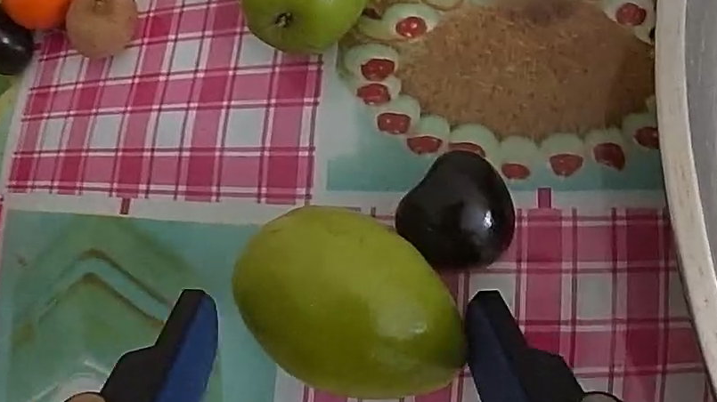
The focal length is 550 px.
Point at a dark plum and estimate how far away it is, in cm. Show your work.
Location: (456, 208)
Edges: (423, 177), (502, 255)
Size in the image = sqrt((502 - 423)**2 + (255 - 177)**2) = 111 px
True size ~ 2.5 cm
Depth = focal length * true size / size in the image = 550 * 2.5 / 111 = 12.4 cm
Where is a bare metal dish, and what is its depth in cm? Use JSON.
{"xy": [695, 84], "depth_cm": 10.5}
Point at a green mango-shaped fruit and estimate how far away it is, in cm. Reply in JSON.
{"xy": [350, 301], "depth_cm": 10.3}
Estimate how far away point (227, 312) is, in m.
0.141
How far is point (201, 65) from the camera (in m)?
0.167
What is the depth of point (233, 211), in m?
0.150
